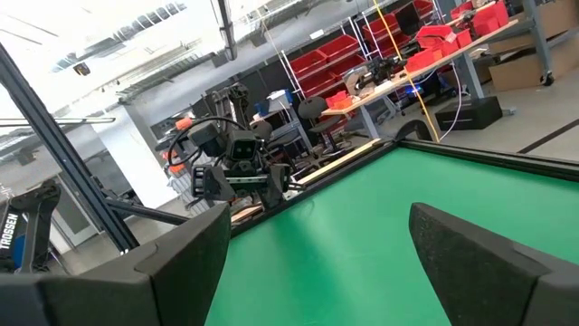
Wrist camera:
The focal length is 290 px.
**Question:** I'm trying to figure out how much farther back pixel (361, 34) is than pixel (498, 123). Any idea?
**Answer:** roughly 1.19 metres

**Question:** What distance separates pixel (130, 72) from the camera?
**Answer:** roughly 4.33 metres

**Question:** For pixel (162, 302) and pixel (400, 75), whose distance to the camera is larger?
**Answer:** pixel (400, 75)

**Question:** Guess how far pixel (233, 155) is from the lens.
**Answer:** roughly 0.54 metres

**Question:** Find the real distance, not the image one, between pixel (361, 34) and pixel (162, 302).
**Answer:** roughly 4.15 metres

**Question:** Tell me how far it is between pixel (394, 254) and pixel (233, 155).
**Answer:** roughly 0.32 metres

**Question:** How much distance lies between pixel (498, 123) and pixel (130, 72), point to point?
**Answer:** roughly 4.70 metres

**Question:** What's the distance from my viewpoint to pixel (394, 254)?
**Answer:** roughly 0.39 metres

